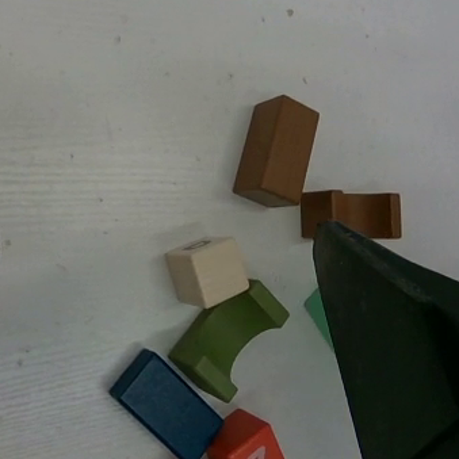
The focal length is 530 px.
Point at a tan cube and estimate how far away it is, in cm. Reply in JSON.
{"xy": [206, 271], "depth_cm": 28.0}
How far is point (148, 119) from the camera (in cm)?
30.4
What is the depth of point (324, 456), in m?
0.334
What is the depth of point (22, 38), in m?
0.278
